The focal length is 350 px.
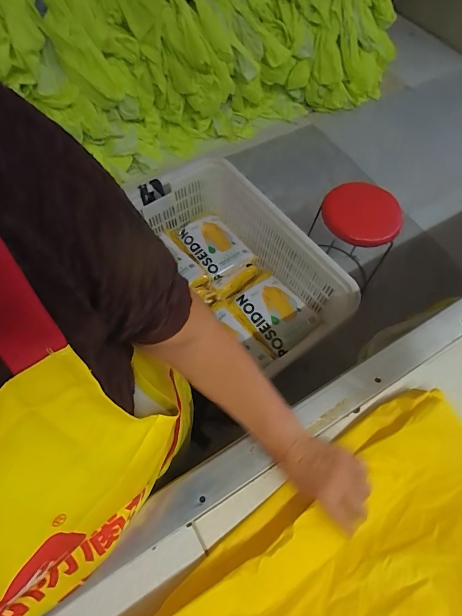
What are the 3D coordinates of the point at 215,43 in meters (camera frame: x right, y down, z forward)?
(-0.068, -1.188, 1.571)

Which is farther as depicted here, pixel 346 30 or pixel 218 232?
pixel 346 30

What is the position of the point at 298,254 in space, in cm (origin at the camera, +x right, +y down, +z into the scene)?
(23.7, -18.7, 122.4)

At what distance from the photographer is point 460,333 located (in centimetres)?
57.1

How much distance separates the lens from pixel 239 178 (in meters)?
1.26

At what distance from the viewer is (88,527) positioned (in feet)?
0.84

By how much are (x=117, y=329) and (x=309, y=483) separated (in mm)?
312

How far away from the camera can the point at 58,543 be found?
0.762 ft

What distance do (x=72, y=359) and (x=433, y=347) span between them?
548mm

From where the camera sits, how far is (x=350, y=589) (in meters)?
0.39

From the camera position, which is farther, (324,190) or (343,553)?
(324,190)

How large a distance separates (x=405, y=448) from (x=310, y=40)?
2.00 meters

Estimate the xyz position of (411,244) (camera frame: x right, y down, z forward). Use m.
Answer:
(0.915, -0.321, 1.772)

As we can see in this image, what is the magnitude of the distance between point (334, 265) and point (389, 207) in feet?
0.96

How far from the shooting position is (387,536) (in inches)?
16.43

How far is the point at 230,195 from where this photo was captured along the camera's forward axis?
1308 millimetres

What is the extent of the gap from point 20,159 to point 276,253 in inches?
47.07

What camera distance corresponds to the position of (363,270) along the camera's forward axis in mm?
1556

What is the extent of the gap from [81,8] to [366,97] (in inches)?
60.91

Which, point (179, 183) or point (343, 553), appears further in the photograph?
point (179, 183)

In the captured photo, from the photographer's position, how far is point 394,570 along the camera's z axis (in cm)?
39.4

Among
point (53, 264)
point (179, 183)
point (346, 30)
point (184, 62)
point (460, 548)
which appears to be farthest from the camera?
point (346, 30)

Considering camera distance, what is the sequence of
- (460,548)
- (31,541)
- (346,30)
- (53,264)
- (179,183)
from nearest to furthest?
(53,264) < (31,541) < (460,548) < (179,183) < (346,30)
